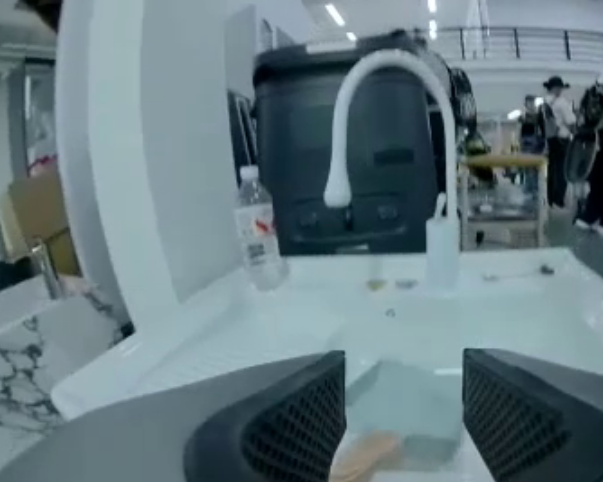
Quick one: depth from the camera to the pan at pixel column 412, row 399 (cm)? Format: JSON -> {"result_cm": 37}
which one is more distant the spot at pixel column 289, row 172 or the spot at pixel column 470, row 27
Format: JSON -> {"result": "spot at pixel column 470, row 27"}
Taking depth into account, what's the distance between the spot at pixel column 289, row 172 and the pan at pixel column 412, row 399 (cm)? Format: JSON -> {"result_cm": 66}
